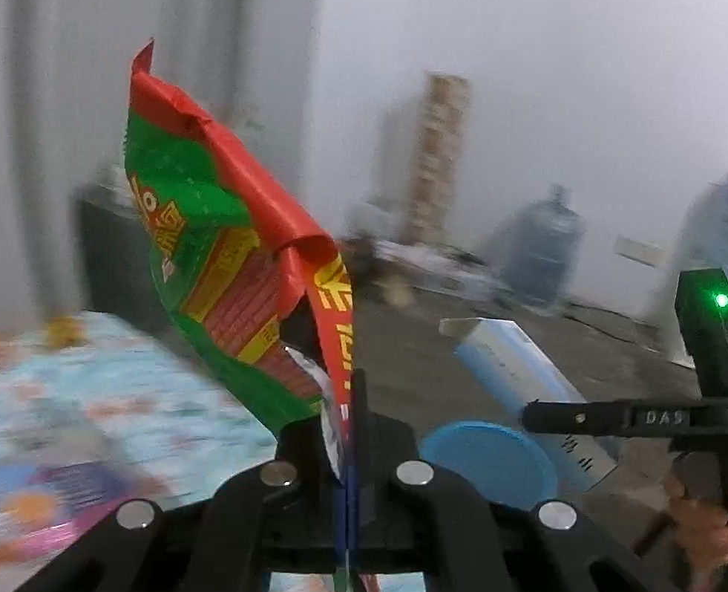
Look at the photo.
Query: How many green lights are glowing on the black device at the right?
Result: Just one.
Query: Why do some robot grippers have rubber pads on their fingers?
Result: Rubber adds friction, so the gripper can hold things without slipping or squeezing too hard.
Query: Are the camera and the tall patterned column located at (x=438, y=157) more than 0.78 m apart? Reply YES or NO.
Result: YES.
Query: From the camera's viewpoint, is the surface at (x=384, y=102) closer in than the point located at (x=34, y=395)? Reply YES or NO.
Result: NO.
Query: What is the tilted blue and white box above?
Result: It is above a round blue container.
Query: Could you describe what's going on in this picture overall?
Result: A black gripper holds up a crumpled, shiny wrapper in a room with pale walls. To the right, another black device with a green light is near a tilted blue and white box, and a light blue patterned cloth is spread out on the left. The background is blurry, with assorted items along the wall.
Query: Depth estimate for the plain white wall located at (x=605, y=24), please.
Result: 1.32 m.
